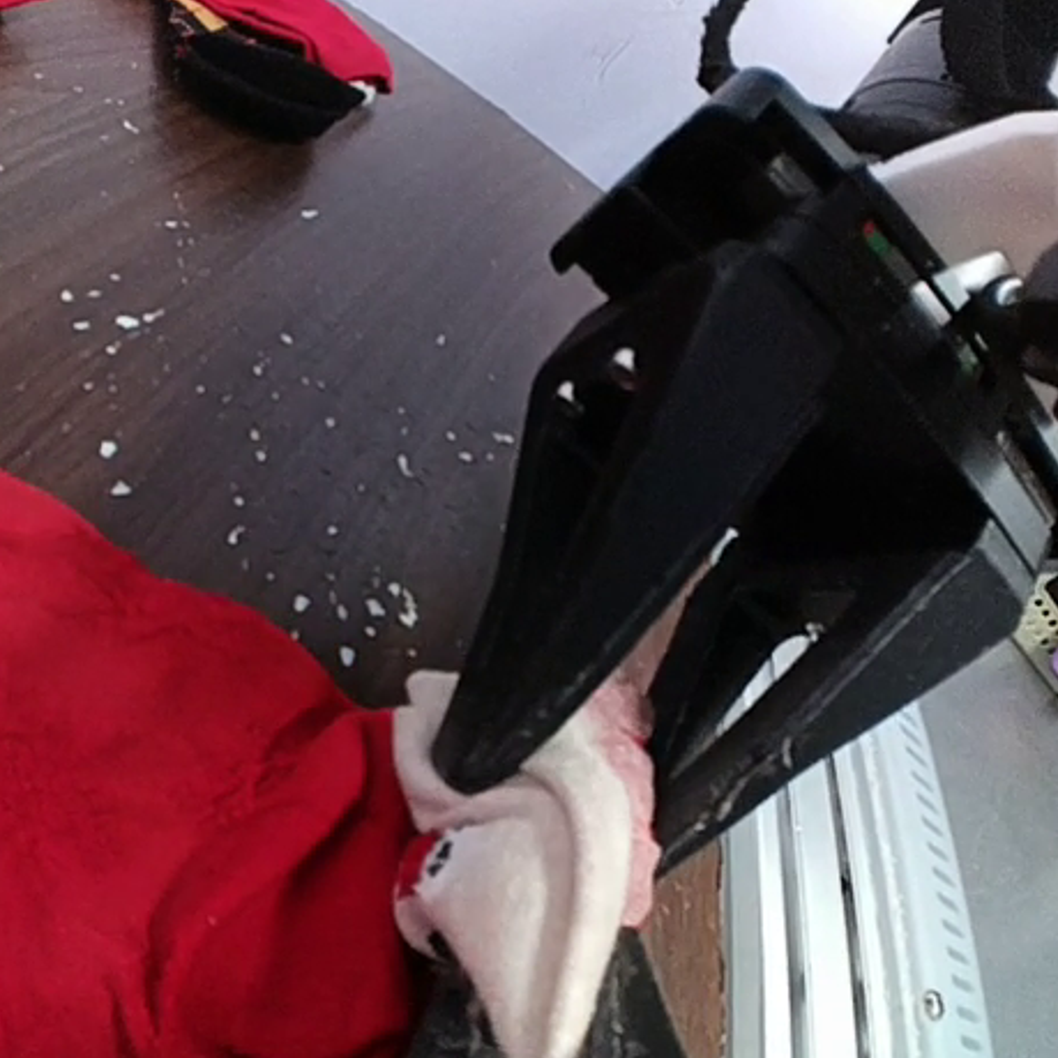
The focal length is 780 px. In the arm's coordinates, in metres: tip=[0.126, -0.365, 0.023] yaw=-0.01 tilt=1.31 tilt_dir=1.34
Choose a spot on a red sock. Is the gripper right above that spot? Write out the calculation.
Red sock: at (95, 828)
Going straight down, the gripper lands at: (546, 960)
Gap right in the picture ≈ -0.058 m
Gap up in the picture ≈ 0.006 m
Picture right, in the arm's axes = (cos(yaw), sin(yaw)) = (cos(-0.01), sin(-0.01)) = (1.000, -0.010)
Picture up, in the arm's axes = (-sin(yaw), cos(yaw)) = (0.010, 1.000)
Move = gap right × picture right + gap up × picture up = -0.058 × (1.000, -0.010) + 0.006 × (0.010, 1.000) = (-0.058, 0.007) m
Target = tip + move = (0.126, -0.365) + (-0.058, 0.007) = (0.068, -0.358) m
Length of the move = √((-0.058)² + 0.007²) = 0.058 m
Lined up (within 0.02 m)? 0.058 ≥ 0.02, so no
